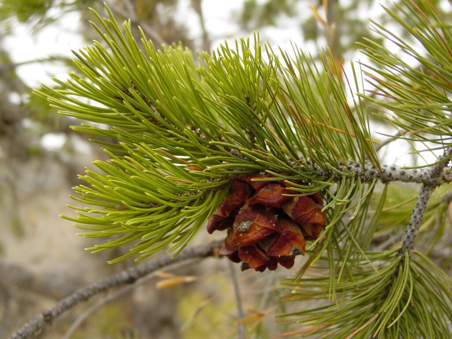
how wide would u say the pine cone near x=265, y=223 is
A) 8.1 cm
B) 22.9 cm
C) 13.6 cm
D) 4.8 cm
D
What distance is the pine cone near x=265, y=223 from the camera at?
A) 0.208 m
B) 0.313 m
A
